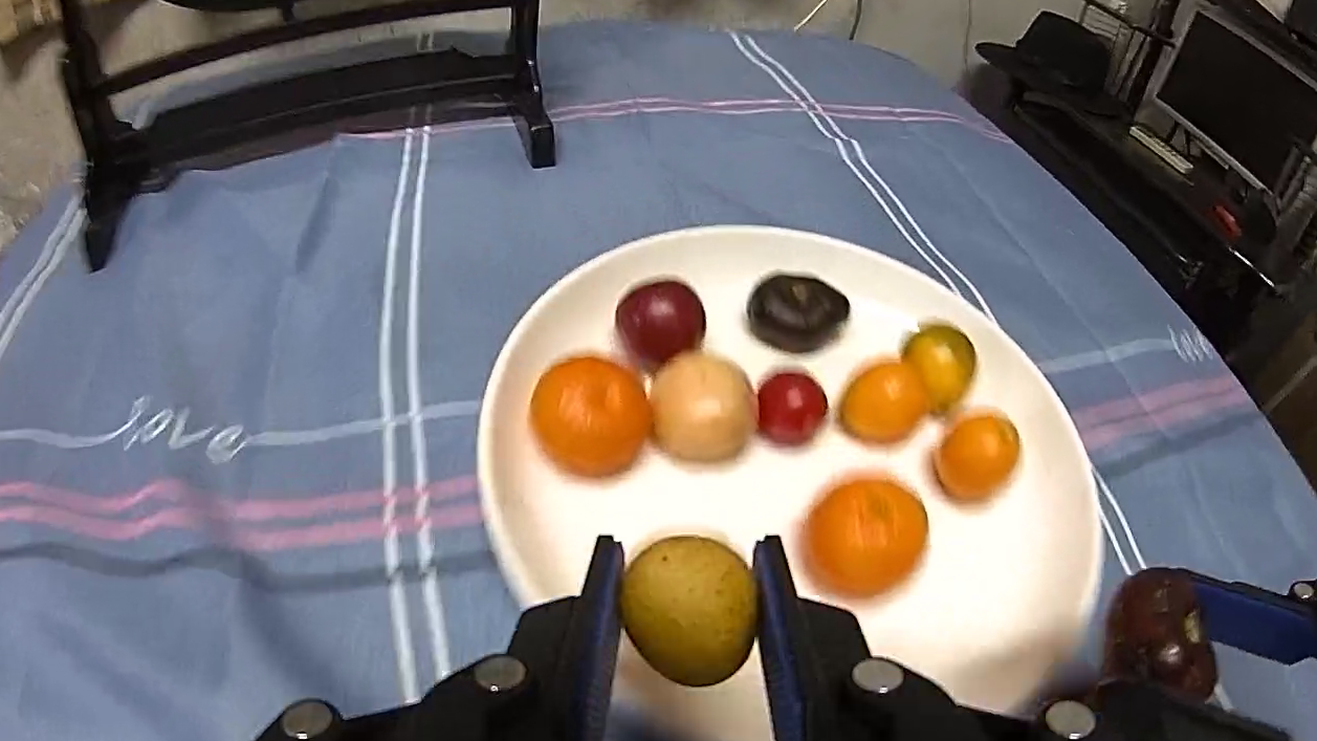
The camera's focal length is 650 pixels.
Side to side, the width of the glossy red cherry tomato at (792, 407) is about 2.9 centimetres.
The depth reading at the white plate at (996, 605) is 22.4 centimetres.
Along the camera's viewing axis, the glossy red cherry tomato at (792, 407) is 25.2 centimetres out.
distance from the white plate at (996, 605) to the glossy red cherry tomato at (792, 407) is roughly 11.6 centimetres
